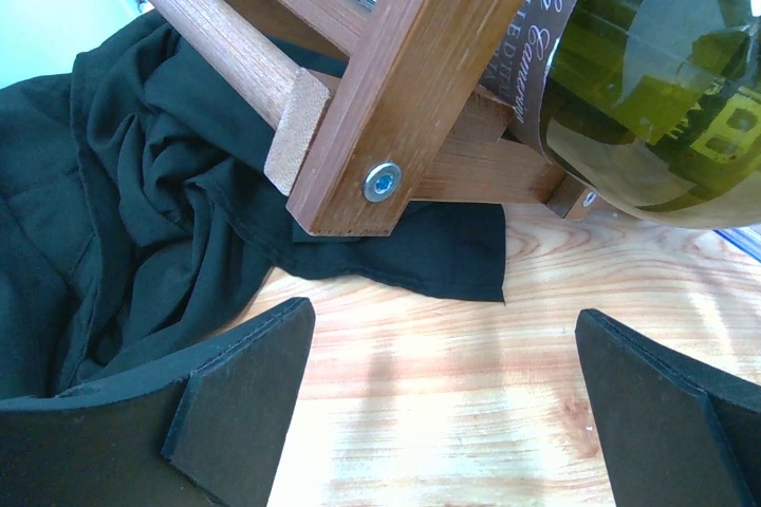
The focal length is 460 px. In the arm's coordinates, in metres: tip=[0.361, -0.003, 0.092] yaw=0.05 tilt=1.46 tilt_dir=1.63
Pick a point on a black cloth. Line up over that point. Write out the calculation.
Black cloth: at (144, 227)
Going straight down, the gripper lands at: (444, 314)
Offset right in the picture ≈ -0.160 m
Offset up in the picture ≈ 0.071 m
Picture right, in the arm's axes = (cos(yaw), sin(yaw)) = (cos(0.05), sin(0.05)) = (0.999, 0.050)
Picture up, in the arm's axes = (-sin(yaw), cos(yaw)) = (-0.050, 0.999)
Move = offset right × picture right + offset up × picture up = -0.160 × (0.999, 0.050) + 0.071 × (-0.050, 0.999) = (-0.163, 0.063) m
Target = tip + move = (0.361, -0.003) + (-0.163, 0.063) = (0.198, 0.060) m
Length of the move = √((-0.163)² + 0.063²) = 0.175 m
Lined up before the move (within 0.02 m)? 0.175 ≥ 0.02, so no
